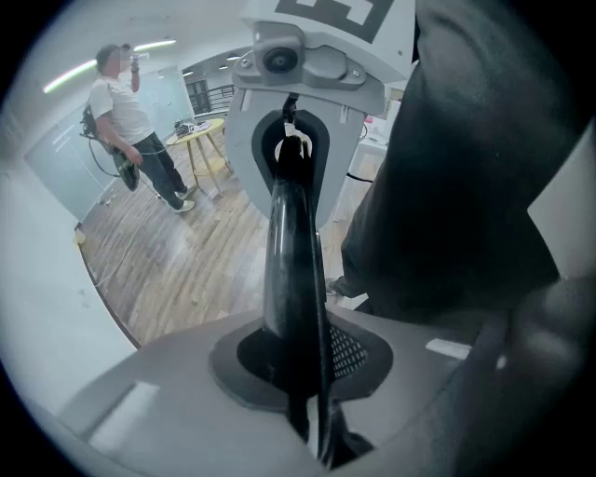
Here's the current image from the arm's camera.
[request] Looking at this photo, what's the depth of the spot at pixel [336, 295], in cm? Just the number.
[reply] 92.5
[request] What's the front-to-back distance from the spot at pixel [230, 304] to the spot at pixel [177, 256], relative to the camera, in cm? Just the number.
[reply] 16.3
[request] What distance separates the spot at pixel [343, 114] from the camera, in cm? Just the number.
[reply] 7.3
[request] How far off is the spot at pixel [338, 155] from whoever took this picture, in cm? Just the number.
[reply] 8.6
